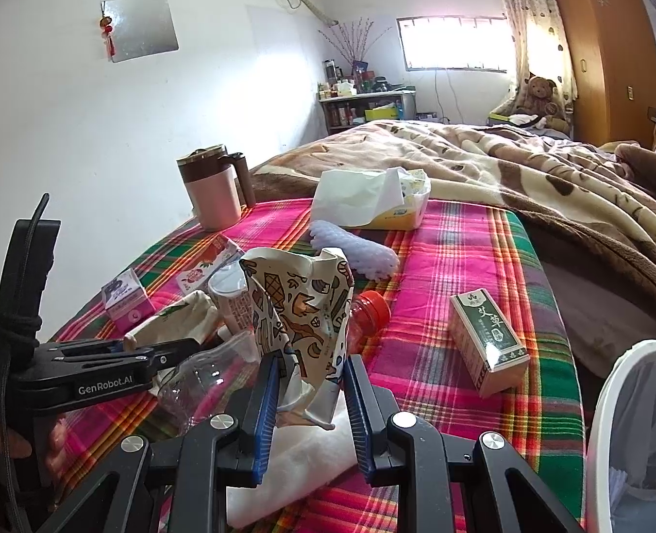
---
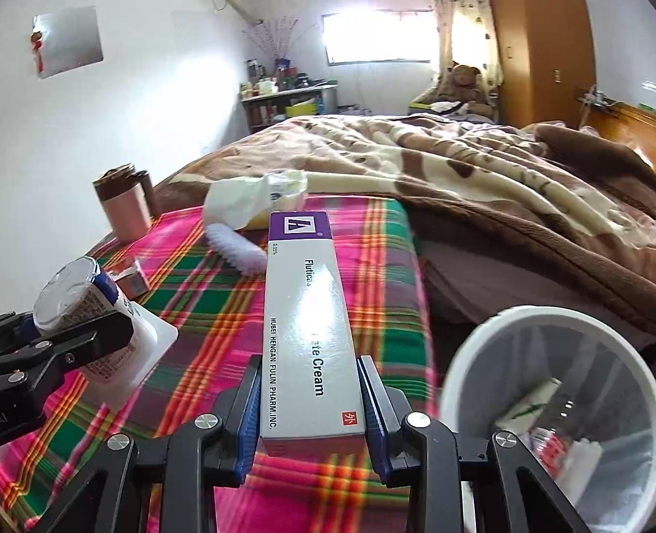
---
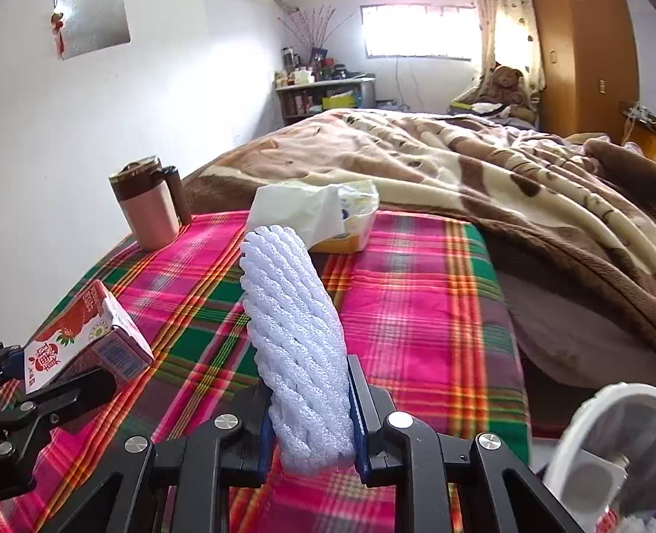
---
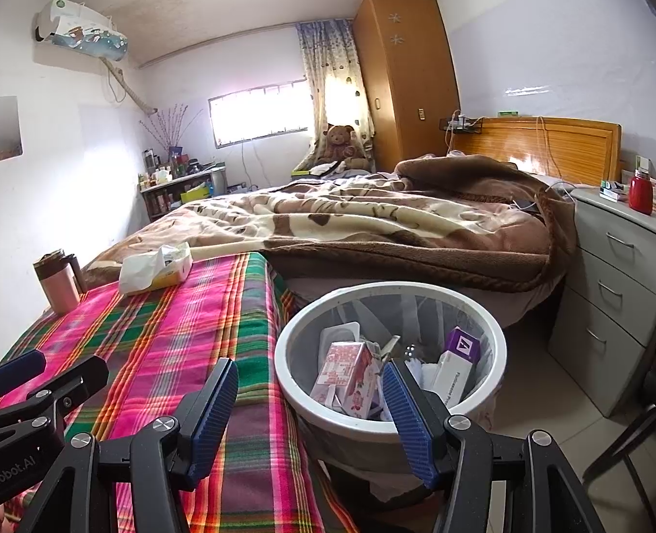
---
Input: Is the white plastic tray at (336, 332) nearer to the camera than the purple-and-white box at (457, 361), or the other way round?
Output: purple-and-white box
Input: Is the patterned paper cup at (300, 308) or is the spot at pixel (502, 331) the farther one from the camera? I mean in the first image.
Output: spot at pixel (502, 331)
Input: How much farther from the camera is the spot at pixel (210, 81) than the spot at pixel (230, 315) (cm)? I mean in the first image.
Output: 110.8
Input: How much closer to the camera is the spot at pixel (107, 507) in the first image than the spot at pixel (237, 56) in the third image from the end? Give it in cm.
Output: 196.9
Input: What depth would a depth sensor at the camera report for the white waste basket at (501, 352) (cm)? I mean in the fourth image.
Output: 24.2
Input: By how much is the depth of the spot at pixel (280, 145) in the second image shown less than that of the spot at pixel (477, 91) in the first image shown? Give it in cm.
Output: 94.3
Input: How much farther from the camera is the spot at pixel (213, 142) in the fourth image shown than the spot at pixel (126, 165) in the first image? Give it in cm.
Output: 153.6
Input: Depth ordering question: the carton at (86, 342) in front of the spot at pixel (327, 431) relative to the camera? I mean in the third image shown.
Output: No
